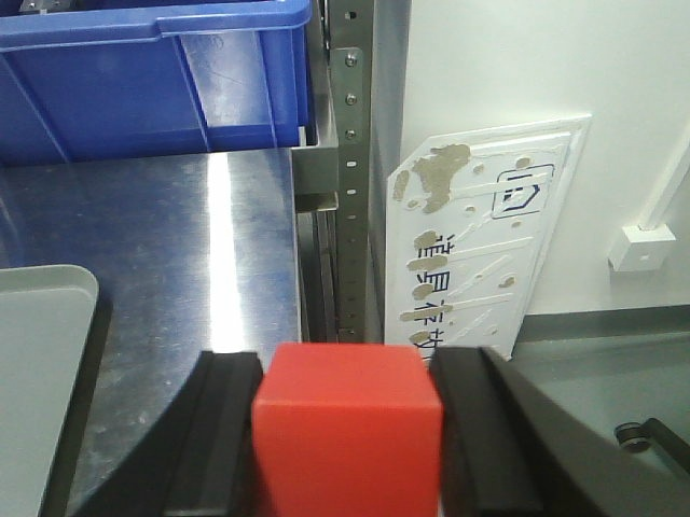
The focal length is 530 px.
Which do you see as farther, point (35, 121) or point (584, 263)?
point (584, 263)

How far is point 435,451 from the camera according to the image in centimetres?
9.2

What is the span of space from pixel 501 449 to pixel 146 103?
18.10 inches

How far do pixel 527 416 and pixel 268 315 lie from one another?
0.995ft

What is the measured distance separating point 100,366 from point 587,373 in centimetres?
112.9

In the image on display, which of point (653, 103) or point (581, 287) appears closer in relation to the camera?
point (653, 103)

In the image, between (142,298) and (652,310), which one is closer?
(142,298)

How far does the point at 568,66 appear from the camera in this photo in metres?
0.732

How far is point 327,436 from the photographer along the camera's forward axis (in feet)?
0.295

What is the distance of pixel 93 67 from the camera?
0.435 m

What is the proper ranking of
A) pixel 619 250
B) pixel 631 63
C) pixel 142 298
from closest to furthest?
pixel 142 298 → pixel 631 63 → pixel 619 250

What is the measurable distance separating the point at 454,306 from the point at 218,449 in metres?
0.976

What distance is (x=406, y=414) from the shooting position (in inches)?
3.54

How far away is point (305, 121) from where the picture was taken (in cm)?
53.6

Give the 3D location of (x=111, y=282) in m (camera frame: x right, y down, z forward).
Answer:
(-0.172, 0.034, 0.399)

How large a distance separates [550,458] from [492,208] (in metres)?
0.836

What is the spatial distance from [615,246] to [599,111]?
328mm

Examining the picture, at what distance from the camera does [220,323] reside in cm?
37.0

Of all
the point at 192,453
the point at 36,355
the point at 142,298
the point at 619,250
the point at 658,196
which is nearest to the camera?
the point at 192,453

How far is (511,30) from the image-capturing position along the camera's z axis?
68.5 cm

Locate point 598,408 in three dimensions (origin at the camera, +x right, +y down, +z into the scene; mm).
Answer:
(541, 366, 1146)

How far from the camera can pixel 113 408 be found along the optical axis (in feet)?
1.075

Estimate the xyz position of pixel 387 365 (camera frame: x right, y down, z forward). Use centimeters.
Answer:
(0.8, 2.5, 10.3)
